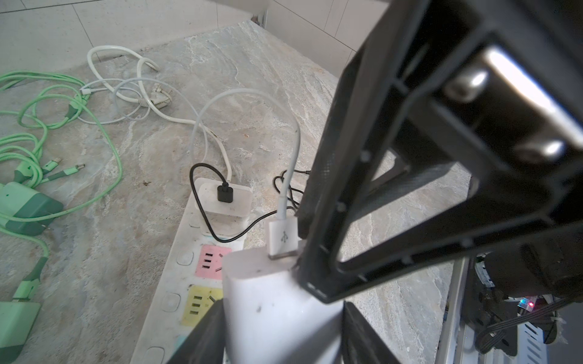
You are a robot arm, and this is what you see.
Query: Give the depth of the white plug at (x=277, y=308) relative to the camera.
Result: Approx. 76mm.
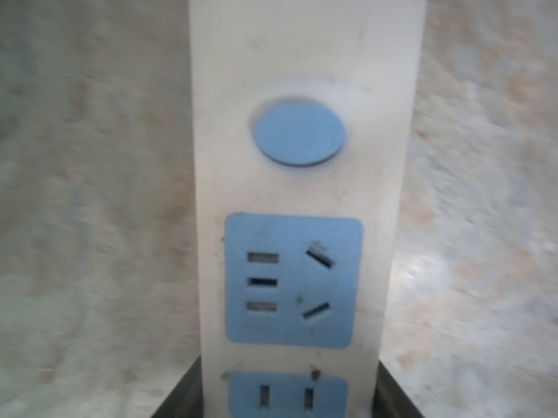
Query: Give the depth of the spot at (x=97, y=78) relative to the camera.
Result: Approx. 77mm.
